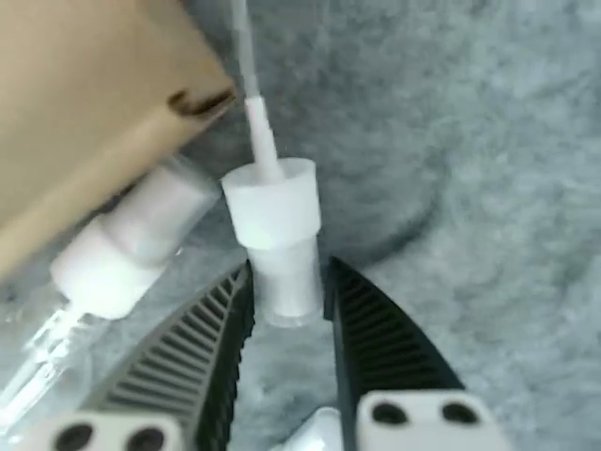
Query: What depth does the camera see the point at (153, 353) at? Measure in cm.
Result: Roughly 9.3 centimetres.
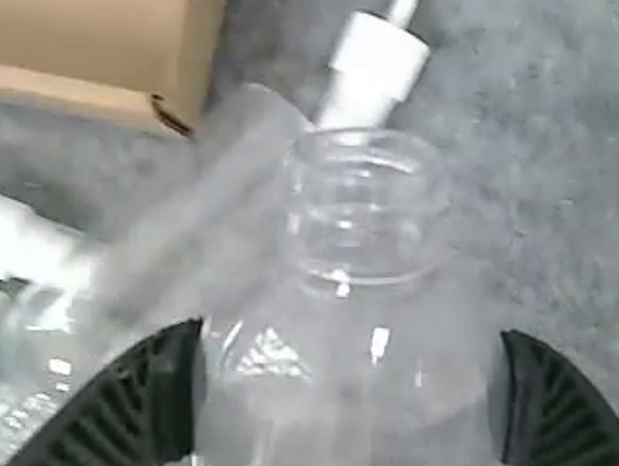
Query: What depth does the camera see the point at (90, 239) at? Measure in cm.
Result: Roughly 25.6 centimetres.
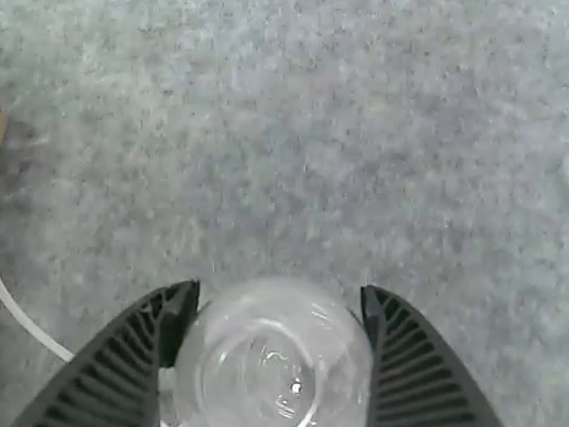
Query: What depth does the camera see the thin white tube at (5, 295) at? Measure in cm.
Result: Roughly 20.3 centimetres.
